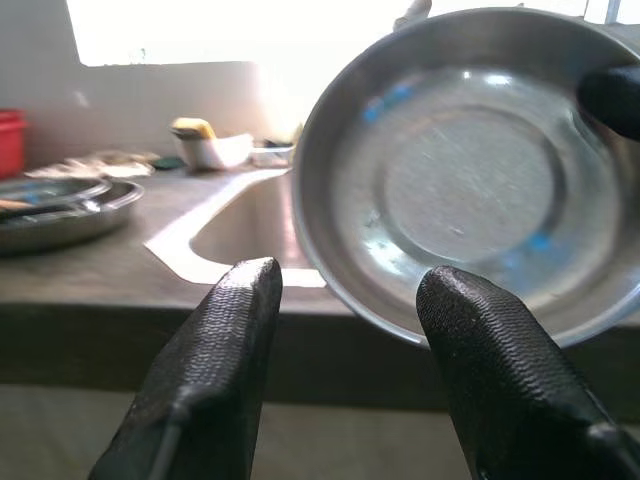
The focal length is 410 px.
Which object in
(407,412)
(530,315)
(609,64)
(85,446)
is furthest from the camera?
(85,446)

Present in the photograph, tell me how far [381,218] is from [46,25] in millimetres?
919

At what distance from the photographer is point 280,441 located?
0.975 ft

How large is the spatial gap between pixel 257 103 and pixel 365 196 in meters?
0.657

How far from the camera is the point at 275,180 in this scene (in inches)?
26.33

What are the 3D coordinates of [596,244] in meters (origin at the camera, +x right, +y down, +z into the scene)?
(0.108, 0.002, 0.159)

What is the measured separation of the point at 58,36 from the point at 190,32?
253 mm

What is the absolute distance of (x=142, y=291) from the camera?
294 mm

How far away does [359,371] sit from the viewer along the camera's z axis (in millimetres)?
249

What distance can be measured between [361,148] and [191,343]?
5.60 inches

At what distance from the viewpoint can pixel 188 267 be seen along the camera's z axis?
0.335 m

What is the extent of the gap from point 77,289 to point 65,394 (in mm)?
79

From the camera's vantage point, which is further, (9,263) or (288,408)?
(9,263)

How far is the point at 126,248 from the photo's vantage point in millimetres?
379

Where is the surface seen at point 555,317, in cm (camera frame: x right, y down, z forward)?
(8.7, 3.0, 15.1)

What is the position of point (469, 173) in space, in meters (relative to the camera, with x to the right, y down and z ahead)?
(0.065, -0.029, 0.179)

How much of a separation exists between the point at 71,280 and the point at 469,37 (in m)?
0.319

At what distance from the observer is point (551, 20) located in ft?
0.524

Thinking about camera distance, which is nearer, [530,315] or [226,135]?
[530,315]

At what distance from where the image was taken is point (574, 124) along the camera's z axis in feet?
0.560

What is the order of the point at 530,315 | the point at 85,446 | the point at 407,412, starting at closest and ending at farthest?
1. the point at 530,315
2. the point at 407,412
3. the point at 85,446

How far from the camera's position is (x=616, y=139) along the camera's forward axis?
16.3 cm
